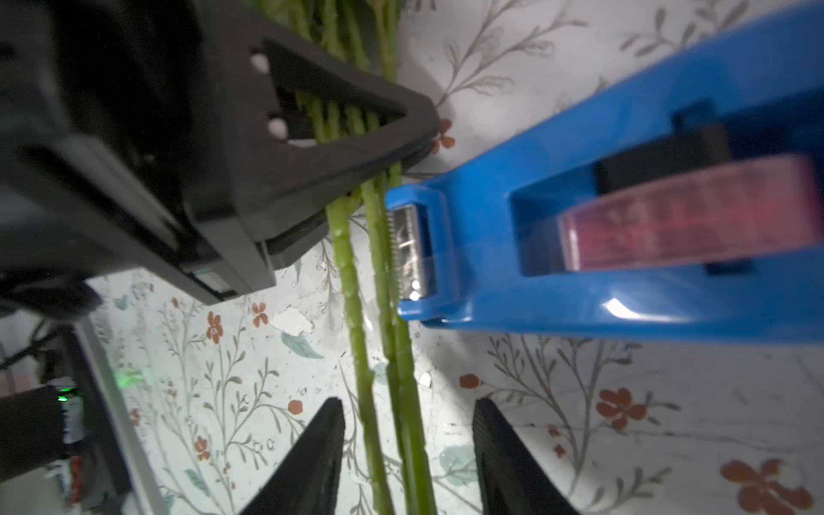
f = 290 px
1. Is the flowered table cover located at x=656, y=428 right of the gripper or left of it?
right
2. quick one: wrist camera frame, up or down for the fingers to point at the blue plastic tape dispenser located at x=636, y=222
up
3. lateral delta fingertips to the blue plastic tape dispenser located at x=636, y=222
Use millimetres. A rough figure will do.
41 to the right
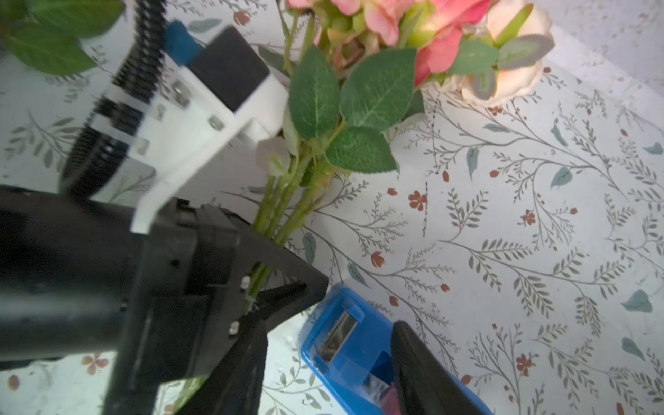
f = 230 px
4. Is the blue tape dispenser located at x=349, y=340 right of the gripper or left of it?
right
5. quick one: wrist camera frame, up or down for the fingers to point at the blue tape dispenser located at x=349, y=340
down
